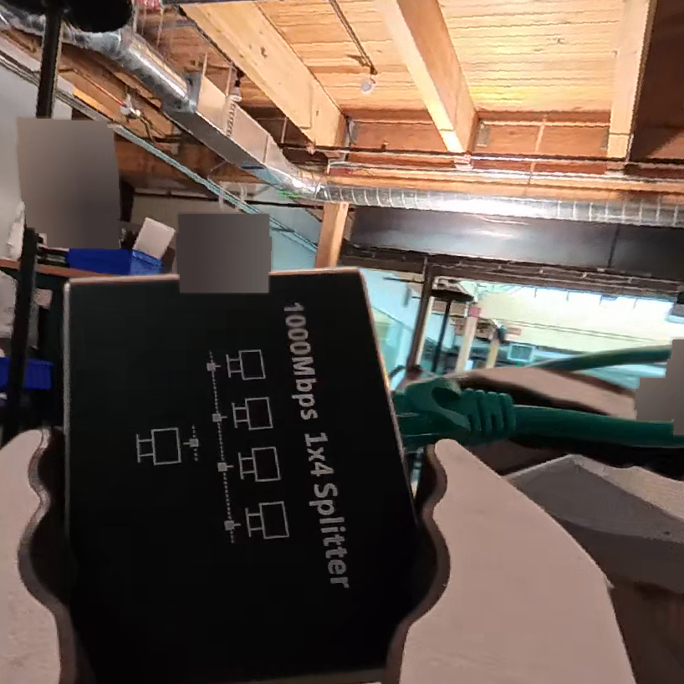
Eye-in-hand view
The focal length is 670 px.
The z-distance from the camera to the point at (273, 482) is 4.7 inches.
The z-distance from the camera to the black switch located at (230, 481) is 4.6 inches.
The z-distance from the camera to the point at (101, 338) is 5.0 inches.
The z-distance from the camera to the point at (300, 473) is 4.7 inches.
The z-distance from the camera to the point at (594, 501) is 6.0 inches.
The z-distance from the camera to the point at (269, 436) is 4.8 inches.
